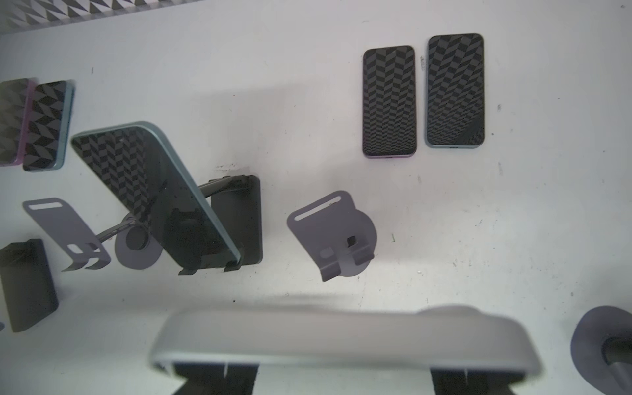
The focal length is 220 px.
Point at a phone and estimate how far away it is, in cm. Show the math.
Pixel: (389, 107)
Edge pixels: (387, 47), (389, 157)
Size in the image = sqrt((389 - 387)^2 + (157 - 47)^2) = 110 px
True size ≈ 15.1 cm
Depth = focal length * true size / size in the image = 220 * 15.1 / 110 = 30.2 cm
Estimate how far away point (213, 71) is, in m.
0.357
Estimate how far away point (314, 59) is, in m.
0.334
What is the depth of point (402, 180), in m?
0.288
